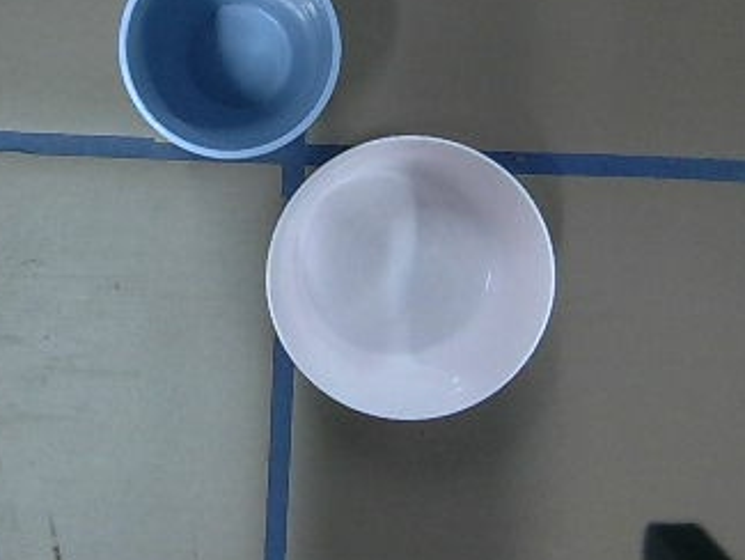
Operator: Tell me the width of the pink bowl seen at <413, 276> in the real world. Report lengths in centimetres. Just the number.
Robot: 12.4
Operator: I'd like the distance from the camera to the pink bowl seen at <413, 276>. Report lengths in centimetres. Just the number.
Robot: 48.3
